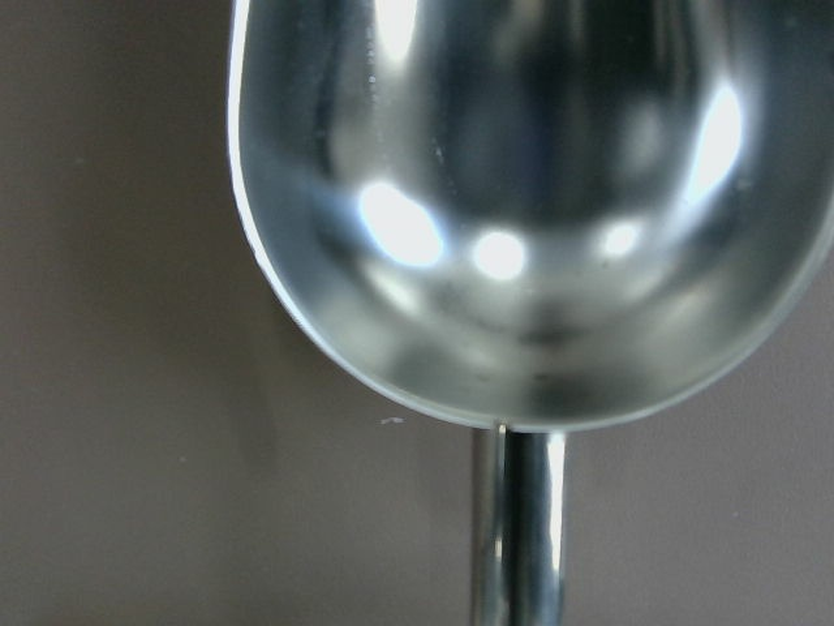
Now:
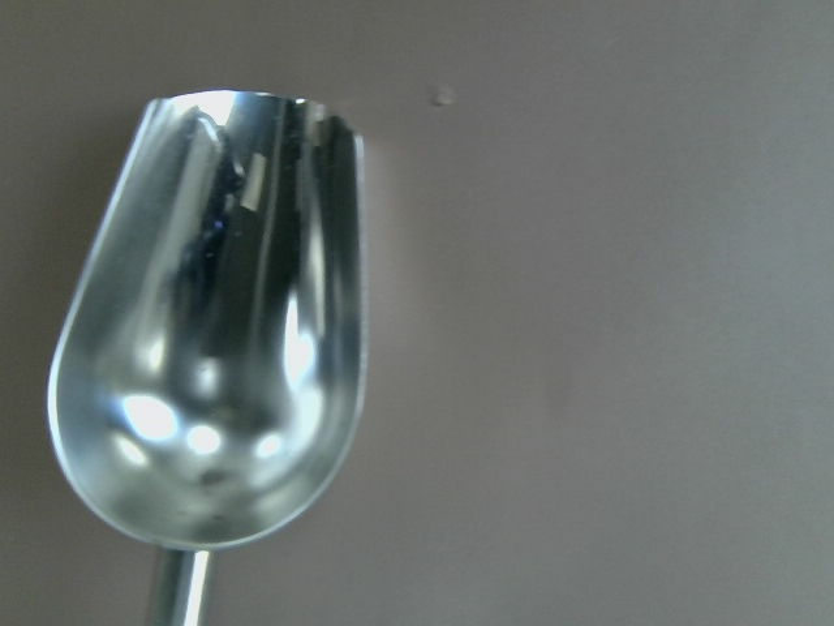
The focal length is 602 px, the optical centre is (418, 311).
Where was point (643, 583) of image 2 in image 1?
out of view
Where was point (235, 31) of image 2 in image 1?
out of view
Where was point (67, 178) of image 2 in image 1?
out of view
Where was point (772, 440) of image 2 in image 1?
out of view
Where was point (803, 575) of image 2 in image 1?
out of view
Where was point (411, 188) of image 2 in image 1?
out of view
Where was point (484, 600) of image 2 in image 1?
out of view
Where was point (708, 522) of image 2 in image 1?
out of view
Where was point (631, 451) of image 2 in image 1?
out of view
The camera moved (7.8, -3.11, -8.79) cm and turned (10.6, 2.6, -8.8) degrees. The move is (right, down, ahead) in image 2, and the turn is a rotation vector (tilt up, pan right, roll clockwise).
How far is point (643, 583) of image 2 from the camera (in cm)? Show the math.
Match in image 1: out of view, so can't triangulate
Depth ≈ 23.7 cm
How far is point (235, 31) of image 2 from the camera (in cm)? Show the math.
Match in image 1: out of view, so can't triangulate
Depth ≈ 21.1 cm
